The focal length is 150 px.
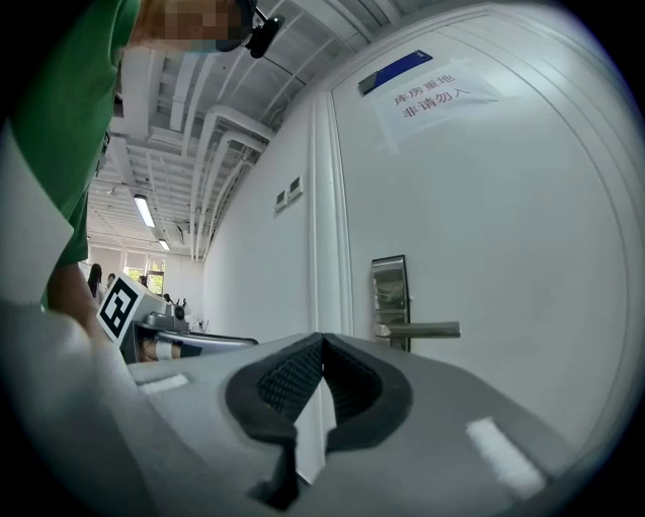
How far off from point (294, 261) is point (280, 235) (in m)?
0.16

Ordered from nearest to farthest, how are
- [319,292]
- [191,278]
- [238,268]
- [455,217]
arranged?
[455,217], [319,292], [238,268], [191,278]

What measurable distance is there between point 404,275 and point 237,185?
2006mm

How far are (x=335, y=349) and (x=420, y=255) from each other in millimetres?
241

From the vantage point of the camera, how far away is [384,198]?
314 millimetres

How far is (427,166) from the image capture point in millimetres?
246

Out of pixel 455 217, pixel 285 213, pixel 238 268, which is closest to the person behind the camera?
pixel 455 217

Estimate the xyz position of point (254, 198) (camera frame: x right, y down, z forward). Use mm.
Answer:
(-477, -424, 989)

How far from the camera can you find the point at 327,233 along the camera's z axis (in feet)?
1.32

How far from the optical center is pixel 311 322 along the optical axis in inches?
16.93

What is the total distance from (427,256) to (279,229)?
21.84 inches

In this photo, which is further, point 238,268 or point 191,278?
point 191,278

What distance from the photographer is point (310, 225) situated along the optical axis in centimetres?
44.7

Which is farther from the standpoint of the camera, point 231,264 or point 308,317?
point 231,264

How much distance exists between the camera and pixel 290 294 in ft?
1.73

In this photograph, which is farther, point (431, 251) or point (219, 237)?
point (219, 237)

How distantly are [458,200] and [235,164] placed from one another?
1.76 metres

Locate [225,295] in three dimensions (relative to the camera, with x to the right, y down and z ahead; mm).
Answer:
(-967, 366, 1359)

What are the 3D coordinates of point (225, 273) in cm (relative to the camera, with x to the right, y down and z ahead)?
(-100.8, 15.1, 143.7)

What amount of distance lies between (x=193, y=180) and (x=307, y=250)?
175.5 cm

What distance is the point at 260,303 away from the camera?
0.70 m

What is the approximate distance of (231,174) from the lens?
1.28 m

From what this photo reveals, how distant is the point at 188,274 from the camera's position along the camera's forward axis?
12.269 feet
